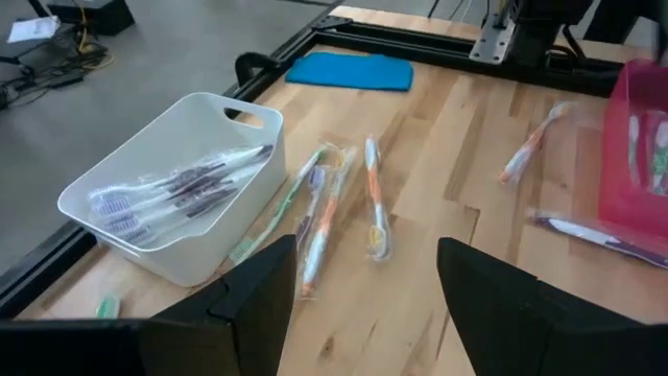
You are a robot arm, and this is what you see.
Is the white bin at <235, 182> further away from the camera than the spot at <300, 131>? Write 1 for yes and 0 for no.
0
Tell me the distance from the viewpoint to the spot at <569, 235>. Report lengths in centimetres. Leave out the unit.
34
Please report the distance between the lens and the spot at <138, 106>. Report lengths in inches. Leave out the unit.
81
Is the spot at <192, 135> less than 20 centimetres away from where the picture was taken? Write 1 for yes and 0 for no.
0
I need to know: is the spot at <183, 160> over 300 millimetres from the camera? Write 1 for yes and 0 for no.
1
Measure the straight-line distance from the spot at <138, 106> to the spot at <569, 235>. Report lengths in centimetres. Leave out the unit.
232
